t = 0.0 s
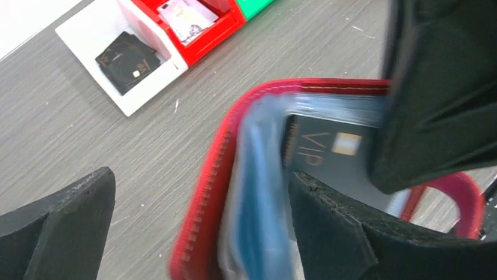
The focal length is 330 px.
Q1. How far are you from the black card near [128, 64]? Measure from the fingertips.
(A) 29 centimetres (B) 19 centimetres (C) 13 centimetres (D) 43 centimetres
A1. D

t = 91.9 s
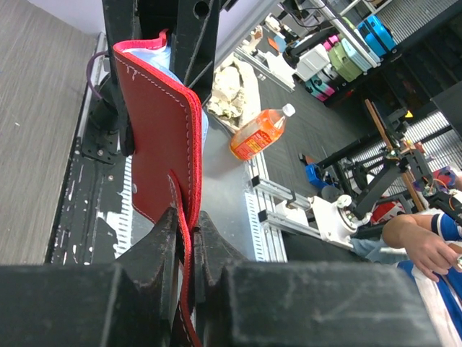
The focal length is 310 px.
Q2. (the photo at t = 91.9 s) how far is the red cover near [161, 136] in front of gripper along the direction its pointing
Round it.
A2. 1 centimetre

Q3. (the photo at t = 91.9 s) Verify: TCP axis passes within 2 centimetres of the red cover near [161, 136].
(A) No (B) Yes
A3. A

